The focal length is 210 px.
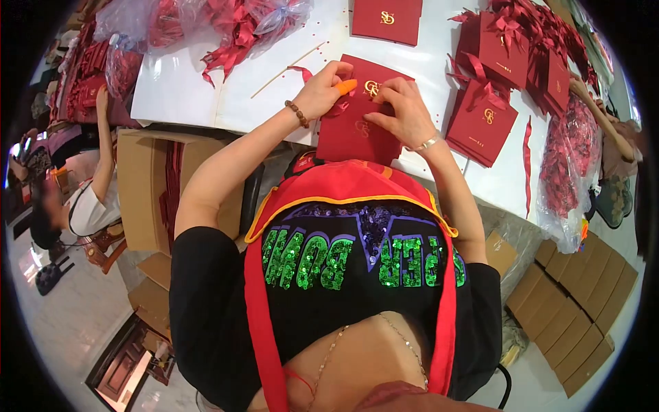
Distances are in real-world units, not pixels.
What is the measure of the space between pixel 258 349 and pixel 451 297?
16.6cm

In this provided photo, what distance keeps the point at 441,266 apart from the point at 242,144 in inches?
10.70

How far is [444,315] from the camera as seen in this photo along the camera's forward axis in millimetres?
139

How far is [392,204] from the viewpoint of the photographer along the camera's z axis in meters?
0.197

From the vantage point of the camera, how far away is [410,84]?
0.254 m

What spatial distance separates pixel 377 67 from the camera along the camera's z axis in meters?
0.312

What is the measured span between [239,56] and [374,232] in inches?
17.68

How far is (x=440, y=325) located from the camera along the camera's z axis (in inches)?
5.31

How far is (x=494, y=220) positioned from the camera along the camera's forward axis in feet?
4.999

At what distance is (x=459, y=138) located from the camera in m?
0.364

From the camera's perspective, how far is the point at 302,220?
0.179 m

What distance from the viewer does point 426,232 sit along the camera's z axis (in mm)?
180

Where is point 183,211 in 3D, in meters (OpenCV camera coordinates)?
(-0.194, 0.003, 0.232)

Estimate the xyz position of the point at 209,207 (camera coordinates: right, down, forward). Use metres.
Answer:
(-0.159, -0.002, 0.247)

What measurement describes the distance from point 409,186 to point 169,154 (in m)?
0.850

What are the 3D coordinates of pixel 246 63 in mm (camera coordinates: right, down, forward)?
(-182, -318, 354)

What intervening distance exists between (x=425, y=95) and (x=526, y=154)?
1.131 ft

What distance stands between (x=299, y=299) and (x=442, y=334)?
0.396ft
